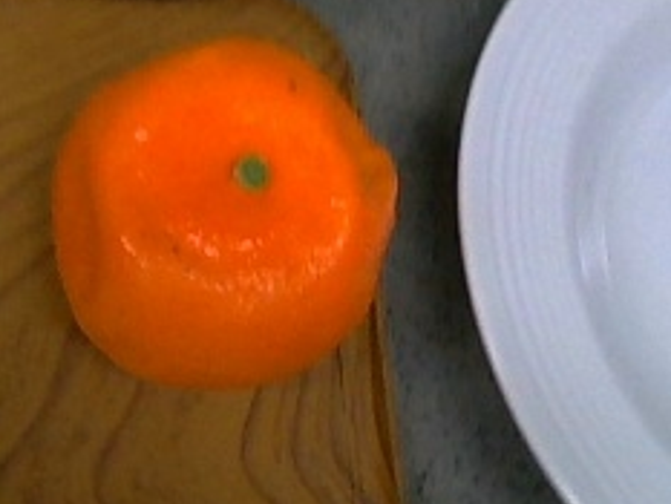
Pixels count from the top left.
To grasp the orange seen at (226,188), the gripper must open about 7.0 cm.
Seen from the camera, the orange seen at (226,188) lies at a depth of 22.1 cm.
